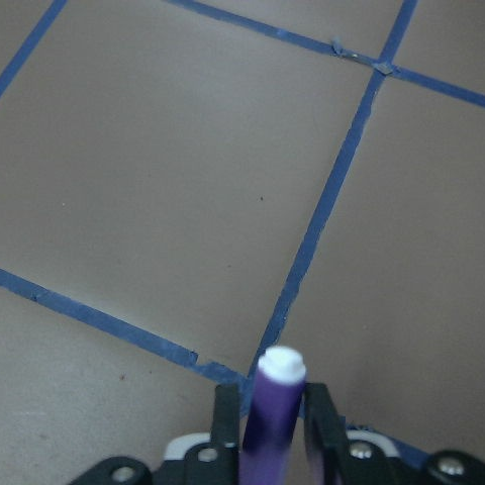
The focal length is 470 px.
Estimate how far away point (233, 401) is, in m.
0.14
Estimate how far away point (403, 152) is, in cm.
31.5
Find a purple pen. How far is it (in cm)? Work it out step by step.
Position in the image: (280, 374)
Endpoints: (250, 413), (295, 421)
Size in the image = √((295 - 250)² + (421 - 413)²) = 46 px
Real size ≈ 1.5 cm
Distance from the camera = focal length × real size / size in the image = 470 × 1.5 / 46 = 15.3 cm
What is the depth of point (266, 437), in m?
0.15
